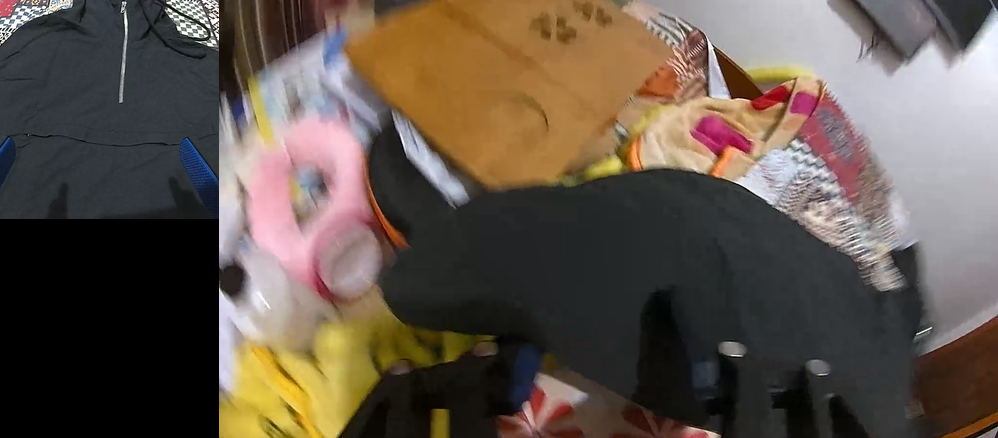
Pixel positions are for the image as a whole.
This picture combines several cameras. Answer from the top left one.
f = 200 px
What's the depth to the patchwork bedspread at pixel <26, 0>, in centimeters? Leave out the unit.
44.1
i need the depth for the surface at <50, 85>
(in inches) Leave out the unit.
10.6
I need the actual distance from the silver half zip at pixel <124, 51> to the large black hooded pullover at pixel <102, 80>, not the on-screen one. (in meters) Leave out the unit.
0.069
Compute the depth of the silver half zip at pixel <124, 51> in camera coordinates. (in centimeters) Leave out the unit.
30.8
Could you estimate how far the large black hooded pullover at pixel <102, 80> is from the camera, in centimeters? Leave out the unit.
28.0
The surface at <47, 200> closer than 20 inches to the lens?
Yes.
